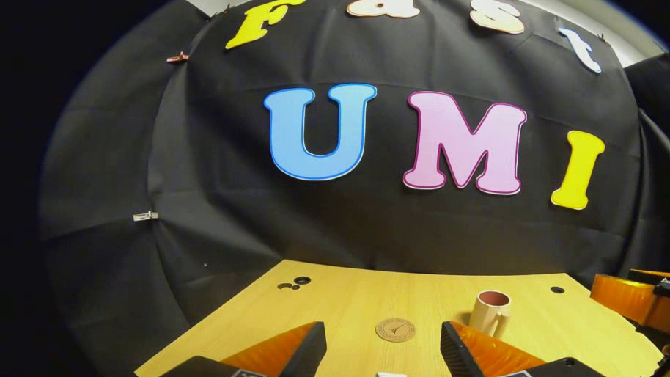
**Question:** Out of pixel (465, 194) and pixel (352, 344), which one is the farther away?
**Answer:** pixel (465, 194)

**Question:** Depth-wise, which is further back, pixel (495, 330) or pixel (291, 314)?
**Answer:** pixel (291, 314)

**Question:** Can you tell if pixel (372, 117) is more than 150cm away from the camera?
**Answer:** no

